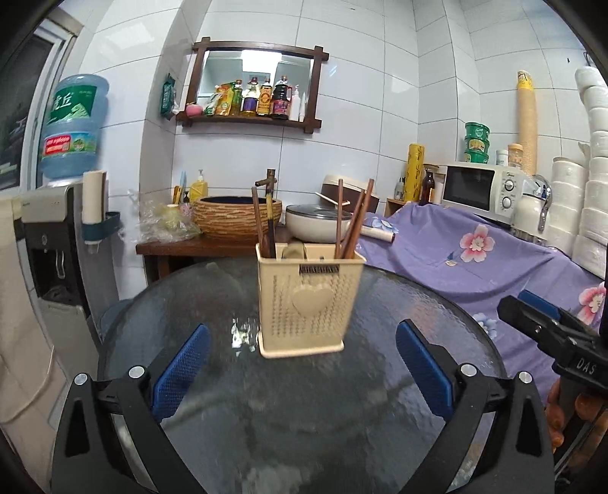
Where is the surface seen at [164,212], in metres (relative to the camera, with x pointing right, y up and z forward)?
(-0.564, 0.176, 0.813)

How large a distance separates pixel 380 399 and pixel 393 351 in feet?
0.375

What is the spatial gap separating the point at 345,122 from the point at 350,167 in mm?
273

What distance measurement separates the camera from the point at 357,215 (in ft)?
1.161

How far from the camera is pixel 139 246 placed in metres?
0.714

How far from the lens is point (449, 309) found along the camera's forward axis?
19.53 inches

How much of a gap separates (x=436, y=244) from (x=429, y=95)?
1.059 meters

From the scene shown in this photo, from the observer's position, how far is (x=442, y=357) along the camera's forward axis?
0.249ft

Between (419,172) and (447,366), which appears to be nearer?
(447,366)

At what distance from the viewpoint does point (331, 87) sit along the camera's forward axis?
3.580 ft

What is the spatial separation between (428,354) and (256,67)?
4.712 feet

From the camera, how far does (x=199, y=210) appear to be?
82.4 cm

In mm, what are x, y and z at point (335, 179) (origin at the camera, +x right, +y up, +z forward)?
(155, 369, 1090)

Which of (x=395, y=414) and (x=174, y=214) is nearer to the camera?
(x=395, y=414)

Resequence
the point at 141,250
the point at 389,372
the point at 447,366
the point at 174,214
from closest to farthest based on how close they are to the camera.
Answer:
1. the point at 447,366
2. the point at 389,372
3. the point at 141,250
4. the point at 174,214

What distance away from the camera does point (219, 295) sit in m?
0.482

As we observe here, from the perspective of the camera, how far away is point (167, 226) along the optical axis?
0.801 metres

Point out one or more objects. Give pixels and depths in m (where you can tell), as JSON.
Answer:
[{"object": "round glass table", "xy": [289, 410]}, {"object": "water dispenser", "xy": [49, 236]}, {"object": "cream plastic utensil caddy", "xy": [308, 300], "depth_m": 0.302}, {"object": "woven basin", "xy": [238, 219], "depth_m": 0.811}, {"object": "lidded white pan", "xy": [319, 226], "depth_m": 0.874}, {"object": "purple flowered cloth", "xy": [475, 258], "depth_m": 0.709}]
